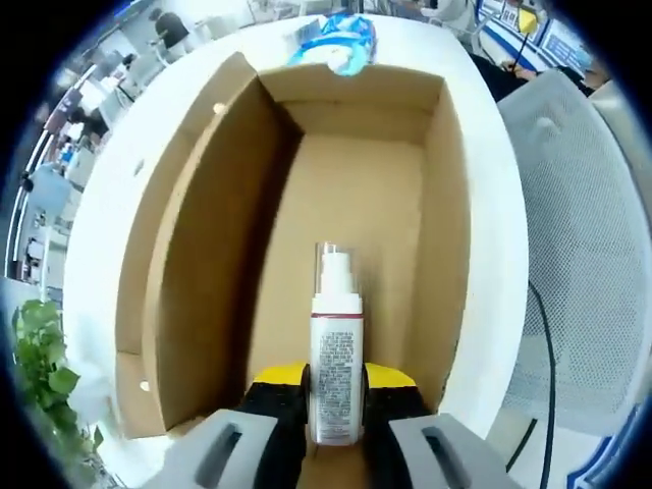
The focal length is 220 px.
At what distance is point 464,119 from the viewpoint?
19.1 cm

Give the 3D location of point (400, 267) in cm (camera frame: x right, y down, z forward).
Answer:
(5.2, 0.2, 16.9)

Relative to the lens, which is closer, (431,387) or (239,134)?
(431,387)

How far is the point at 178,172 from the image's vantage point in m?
0.200

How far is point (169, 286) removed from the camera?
0.324 ft

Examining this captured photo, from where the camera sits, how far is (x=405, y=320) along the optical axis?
0.527 feet

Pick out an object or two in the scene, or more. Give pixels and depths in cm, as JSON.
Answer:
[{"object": "cardboard shoe box", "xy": [204, 255], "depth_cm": 12.5}]

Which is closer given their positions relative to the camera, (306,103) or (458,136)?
(458,136)

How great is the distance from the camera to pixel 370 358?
15.9cm

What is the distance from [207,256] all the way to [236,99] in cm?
12.1

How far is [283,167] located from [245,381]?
0.208 m

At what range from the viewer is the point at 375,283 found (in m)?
0.168

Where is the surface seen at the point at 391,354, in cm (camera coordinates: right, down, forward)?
(4.4, 7.1, 15.7)

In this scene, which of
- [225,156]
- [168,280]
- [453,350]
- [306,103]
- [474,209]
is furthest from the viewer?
[474,209]

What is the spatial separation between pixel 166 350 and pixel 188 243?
0.229 feet

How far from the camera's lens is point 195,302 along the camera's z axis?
0.395 feet

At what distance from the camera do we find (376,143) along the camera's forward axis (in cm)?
19.0

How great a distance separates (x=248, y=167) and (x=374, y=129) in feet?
0.403
